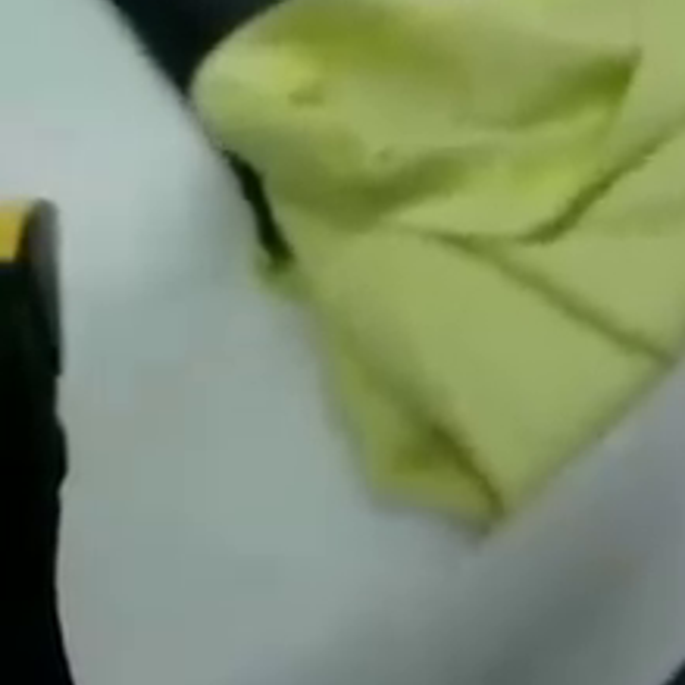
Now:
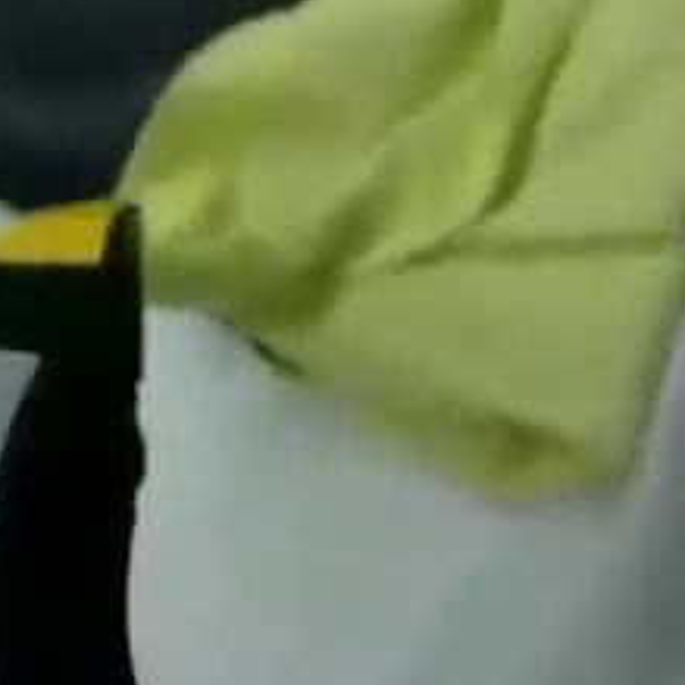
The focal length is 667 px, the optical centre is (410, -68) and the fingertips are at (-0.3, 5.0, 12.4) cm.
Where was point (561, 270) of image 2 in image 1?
[554, 324]
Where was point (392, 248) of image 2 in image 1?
[439, 218]
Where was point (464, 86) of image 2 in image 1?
[566, 127]
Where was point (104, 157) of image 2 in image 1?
[234, 4]
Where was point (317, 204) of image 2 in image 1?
[410, 141]
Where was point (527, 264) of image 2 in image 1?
[535, 302]
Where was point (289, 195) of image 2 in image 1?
[390, 120]
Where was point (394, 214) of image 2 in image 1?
[457, 192]
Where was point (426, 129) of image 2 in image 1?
[519, 144]
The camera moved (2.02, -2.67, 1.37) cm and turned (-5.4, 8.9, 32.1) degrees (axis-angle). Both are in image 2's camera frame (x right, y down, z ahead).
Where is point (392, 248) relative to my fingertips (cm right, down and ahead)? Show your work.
In image 1: (439, 218)
Lens distortion: too large to triangulate
Depth by eye ~ 14.1 cm
Right of the camera ~ -0.4 cm
Down from the camera ~ 7.3 cm
From the fingertips = (right, down, depth) - fingertips = (-0.4, 7.3, 14.1) - (-0.3, 5.0, 12.4) = (-0.1, 2.3, 1.7) cm
Is that point where the fingertips would close? no
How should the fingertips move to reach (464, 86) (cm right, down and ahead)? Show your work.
In image 1: (566, 127)
Lens distortion: small
Without the rotation = (566, 127) rotated by (5.4, -8.9, -32.1) degrees = (522, -21)
Shift in y = -21 - 86 = -107 px
Pixels from centre = -21 - (-68) = 47 px
Depth = (focal length * move down - pixels from centre * move ahead) / shift = (667 * (-2.67) - 47 * 1.37) / (-107) = (-1780.89 - 64.39) / (-107) = -1845.28 / (-107) = 17.2 cm
Right of the camera = (x - centre x) * depth / focal length = (464 - 410) * 17.2 / 667 = 1.4 cm
Down from the camera = (y - centre y) * depth / focal length = (86 - (-68)) * 17.2 / 667 = 4.0 cm
From the fingertips = (right, down, depth) - fingertips = (1.4, 4.0, 17.2) - (-0.3, 5.0, 12.4) = (1.7, -1.0, 4.8) cm
Is that point where the fingertips would close? no
